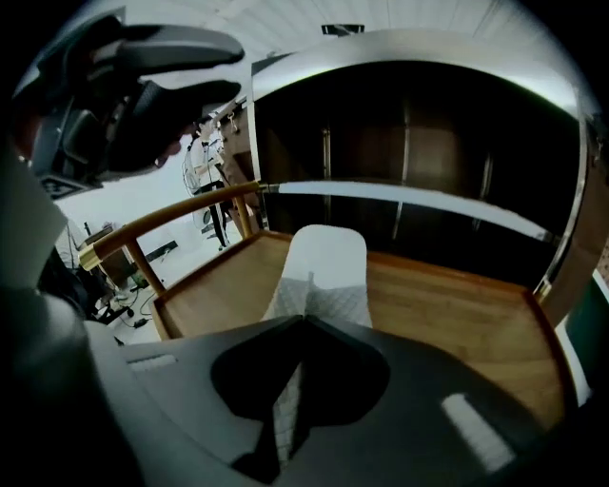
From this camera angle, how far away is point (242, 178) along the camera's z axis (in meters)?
0.38

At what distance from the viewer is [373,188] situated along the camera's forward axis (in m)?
0.25

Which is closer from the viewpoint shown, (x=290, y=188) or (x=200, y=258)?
(x=290, y=188)

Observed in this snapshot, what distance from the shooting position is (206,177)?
1097mm

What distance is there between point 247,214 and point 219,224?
1203 millimetres

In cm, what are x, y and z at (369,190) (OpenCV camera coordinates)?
(12.4, -10.3, 25.8)

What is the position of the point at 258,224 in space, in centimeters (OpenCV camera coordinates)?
(-16.0, -6.5, 46.6)

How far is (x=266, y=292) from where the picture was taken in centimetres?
21.4

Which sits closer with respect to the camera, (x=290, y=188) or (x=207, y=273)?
(x=207, y=273)

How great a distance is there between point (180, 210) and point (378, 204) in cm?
71.9

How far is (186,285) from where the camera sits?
213 mm

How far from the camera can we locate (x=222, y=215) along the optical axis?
1.27 m

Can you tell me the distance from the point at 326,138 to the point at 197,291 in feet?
2.48

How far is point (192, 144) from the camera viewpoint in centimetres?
97.0

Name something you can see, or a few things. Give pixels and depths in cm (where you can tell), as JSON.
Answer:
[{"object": "wooden bench", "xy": [456, 305]}, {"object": "white slipper", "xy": [328, 256]}, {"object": "metal shelf", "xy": [400, 195], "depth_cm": 22.9}]

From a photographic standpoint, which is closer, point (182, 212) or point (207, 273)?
point (182, 212)

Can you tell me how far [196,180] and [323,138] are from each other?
121.8cm

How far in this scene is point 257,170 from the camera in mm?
355
